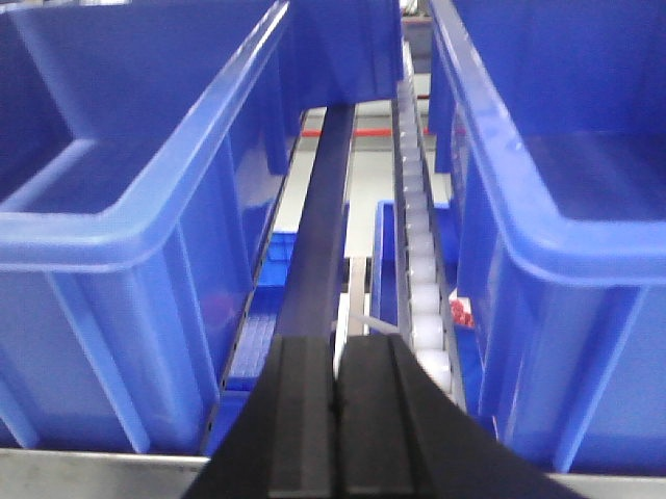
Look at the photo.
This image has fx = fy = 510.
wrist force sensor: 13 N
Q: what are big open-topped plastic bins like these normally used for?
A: Storing and moving items
Q: How much larger is the depth of the steel rail @ (316, 239) than that of pixel (495, 148)? Answer in a sentence.
A: The steel rail @ (316, 239) is farther by 20.3 cm.
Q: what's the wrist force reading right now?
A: The wrist force sensor reads 13 N.
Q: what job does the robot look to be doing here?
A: Probably picking from bins
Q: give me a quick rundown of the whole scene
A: Two large blue plastic bins sit left and right with a gap between them. Down the gap run a dark strip and a metal track lined with pale rollers, with more blue plastic below. Dark gripper fingers come in at the bottom centre, and there are bits of red further back.
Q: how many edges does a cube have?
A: 12 edges
